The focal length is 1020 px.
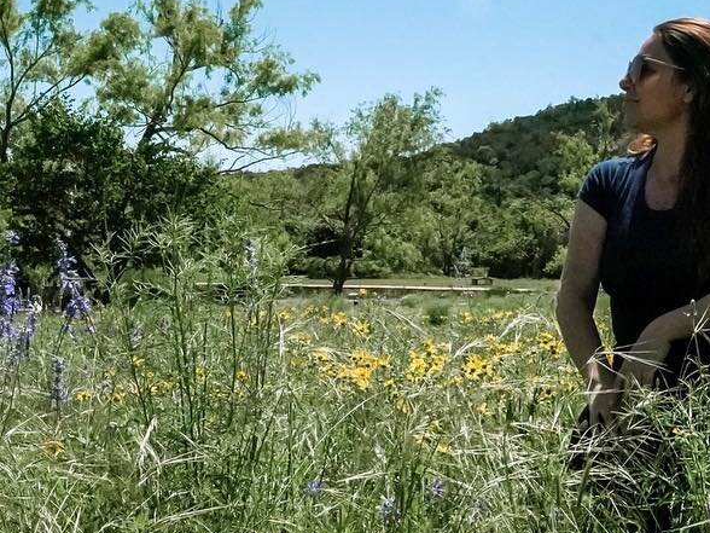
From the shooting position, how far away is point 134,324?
3.54m

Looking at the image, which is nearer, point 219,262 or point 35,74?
point 219,262

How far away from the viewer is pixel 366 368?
13.3ft

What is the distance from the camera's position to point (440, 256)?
64171mm

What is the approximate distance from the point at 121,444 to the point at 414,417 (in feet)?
3.17

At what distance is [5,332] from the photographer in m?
4.49

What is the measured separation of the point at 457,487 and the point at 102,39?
107 feet

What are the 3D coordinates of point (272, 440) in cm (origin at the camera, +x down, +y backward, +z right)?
(55, -321, -26)

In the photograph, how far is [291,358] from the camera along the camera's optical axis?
3.72 m

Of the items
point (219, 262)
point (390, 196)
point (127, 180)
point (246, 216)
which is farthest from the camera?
point (390, 196)

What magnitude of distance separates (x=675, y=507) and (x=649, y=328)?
0.70 m

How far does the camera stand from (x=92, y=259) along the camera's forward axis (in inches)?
135

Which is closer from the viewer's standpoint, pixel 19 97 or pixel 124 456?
pixel 124 456

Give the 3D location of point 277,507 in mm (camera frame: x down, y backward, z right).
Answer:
(693, -2900, -223)

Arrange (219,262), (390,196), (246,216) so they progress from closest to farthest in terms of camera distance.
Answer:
(219,262), (246,216), (390,196)

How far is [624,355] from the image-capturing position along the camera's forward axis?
314 centimetres

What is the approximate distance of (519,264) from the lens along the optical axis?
71490 millimetres

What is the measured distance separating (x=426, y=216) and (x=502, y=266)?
67.1ft

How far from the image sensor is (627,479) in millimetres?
2963

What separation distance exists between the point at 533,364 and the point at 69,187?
2349cm

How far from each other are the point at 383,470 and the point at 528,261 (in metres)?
68.2

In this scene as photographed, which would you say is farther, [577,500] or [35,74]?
[35,74]

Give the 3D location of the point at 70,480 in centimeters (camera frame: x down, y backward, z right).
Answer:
(65, -307, -85)
